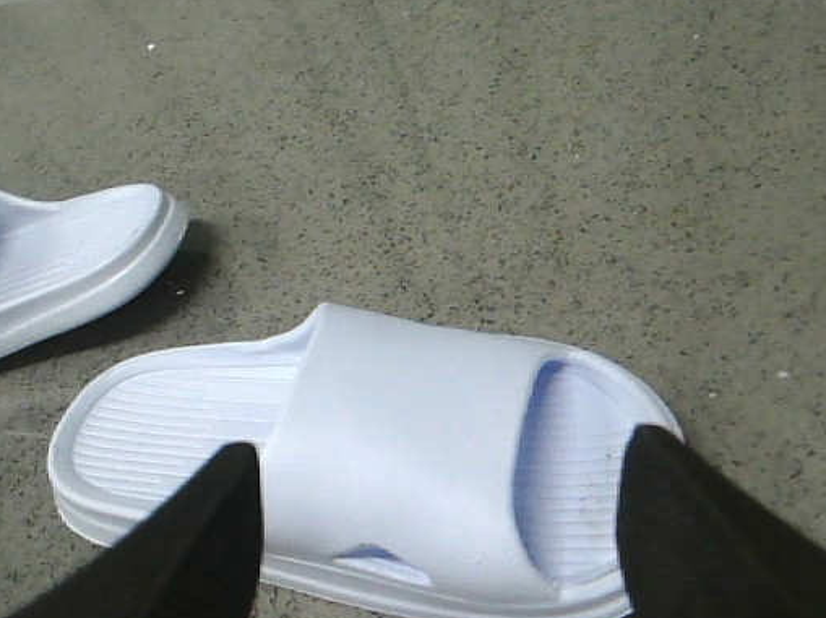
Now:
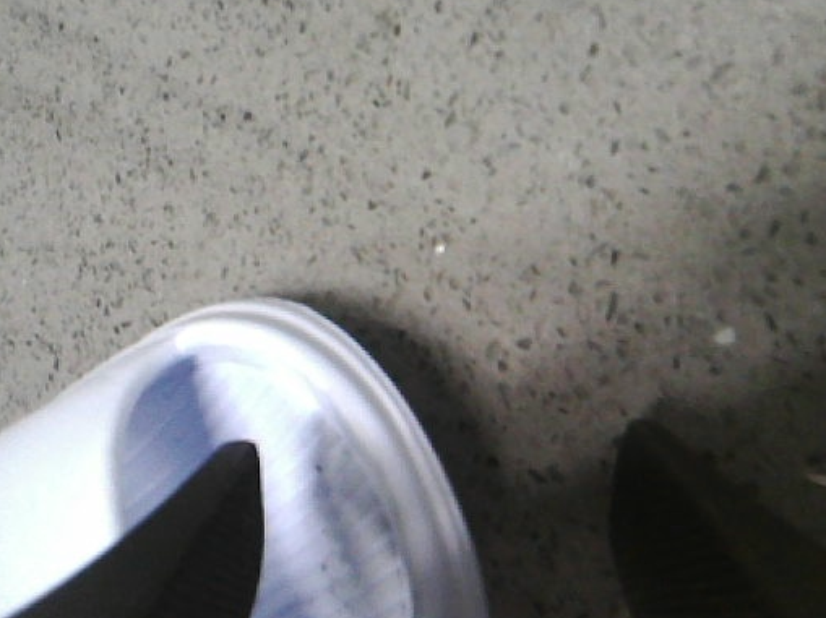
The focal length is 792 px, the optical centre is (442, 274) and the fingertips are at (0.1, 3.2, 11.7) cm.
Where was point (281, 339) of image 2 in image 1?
[631, 383]
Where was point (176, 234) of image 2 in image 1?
[549, 297]
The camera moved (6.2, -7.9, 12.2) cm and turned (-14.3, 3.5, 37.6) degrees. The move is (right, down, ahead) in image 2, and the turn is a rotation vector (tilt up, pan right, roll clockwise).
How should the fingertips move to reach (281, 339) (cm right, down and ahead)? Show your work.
In image 1: (631, 383)
Lens distortion: small
With the camera's turn undone = (631, 383) rotated by (14.3, -3.5, -37.6) degrees = (550, 75)
Shift in x = 550 - 281 = 269 px
Pixels from centre = 550 - 442 = 108 px
Depth = (focal length × move right - pixels from centre × move ahead) / shift = (792 × 6.2 - 108 × 12.2) / 269 = (4910.4 - 1317.6) / 269 = 3592.8 / 269 = 13.4 cm
Right of the camera = (x - centre x) × depth / focal length = (281 - 442) × 13.4 / 792 = -2.7 cm
Down from the camera = (y - centre y) × depth / focal length = (339 - 274) × 13.4 / 792 = 1.1 cm
From the fingertips = (right, down, depth) - fingertips = (-2.7, 1.1, 13.4) - (0.1, 3.2, 11.7) = (-2.8, -2.1, 1.7) cm
Between the fingers? no
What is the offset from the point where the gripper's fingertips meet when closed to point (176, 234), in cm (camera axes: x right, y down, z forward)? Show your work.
In image 1: (549, 297)
Lens distortion: small
With the camera's turn undone = (549, 297) rotated by (14.3, -3.5, -37.6) degrees = (433, 54)
Shift in x = 433 - 176 = 257 px
Pixels from centre = 433 - 442 = -9 px
Depth = (focal length × move right - pixels from centre × move ahead) / shift = (792 × 6.2 - (-9) × 12.2) / 257 = (4910.4 - (-109.8)) / 257 = 5020.2 / 257 = 19.5 cm
Right of the camera = (x - centre x) × depth / focal length = (176 - 442) × 19.5 / 792 = -6.5 cm
Down from the camera = (y - centre y) × depth / focal length = (234 - 274) × 19.5 / 792 = -1.0 cm
From the fingertips = (right, down, depth) - fingertips = (-6.5, -1.0, 19.5) - (0.1, 3.2, 11.7) = (-6.6, -4.2, 7.8) cm
Between the fingers? no
